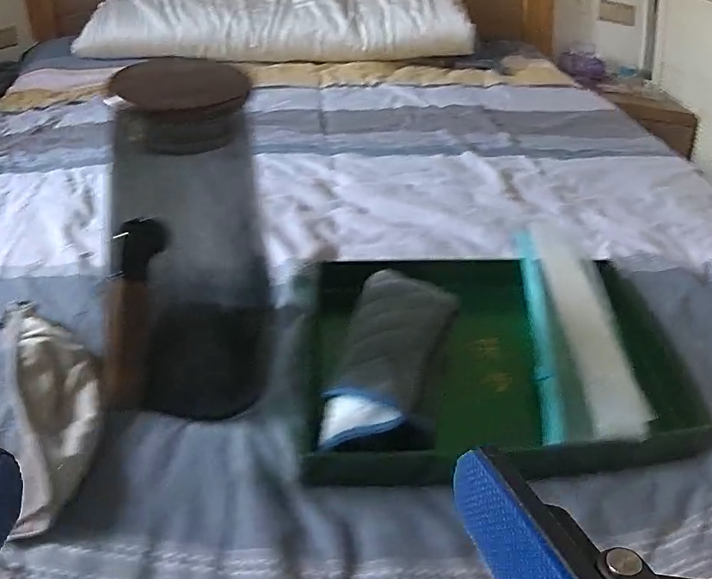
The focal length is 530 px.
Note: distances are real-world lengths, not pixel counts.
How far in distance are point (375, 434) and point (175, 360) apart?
14.5 cm

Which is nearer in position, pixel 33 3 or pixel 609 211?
pixel 609 211

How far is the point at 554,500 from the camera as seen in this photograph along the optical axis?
0.327m

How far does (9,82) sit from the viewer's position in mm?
1403

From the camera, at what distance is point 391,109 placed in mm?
983

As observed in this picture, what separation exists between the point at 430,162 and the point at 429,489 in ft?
1.757

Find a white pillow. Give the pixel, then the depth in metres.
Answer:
[273, 15], 1.183 metres

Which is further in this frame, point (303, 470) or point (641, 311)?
point (641, 311)

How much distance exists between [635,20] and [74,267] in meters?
2.043

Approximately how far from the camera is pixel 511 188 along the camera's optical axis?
702 millimetres

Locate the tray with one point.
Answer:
(487, 397)

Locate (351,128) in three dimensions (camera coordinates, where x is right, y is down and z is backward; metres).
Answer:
(-0.001, -0.276, -0.895)

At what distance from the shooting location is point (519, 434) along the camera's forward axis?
14.73 inches

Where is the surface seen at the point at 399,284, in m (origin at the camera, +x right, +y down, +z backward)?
(0.037, -0.004, -0.450)

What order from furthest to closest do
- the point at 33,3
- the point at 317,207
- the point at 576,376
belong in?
the point at 33,3, the point at 317,207, the point at 576,376

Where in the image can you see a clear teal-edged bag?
[579,342]

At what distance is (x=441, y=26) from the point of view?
1.179 m

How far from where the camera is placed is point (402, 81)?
45.87 inches

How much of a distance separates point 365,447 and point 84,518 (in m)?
0.192

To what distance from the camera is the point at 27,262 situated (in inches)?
21.15
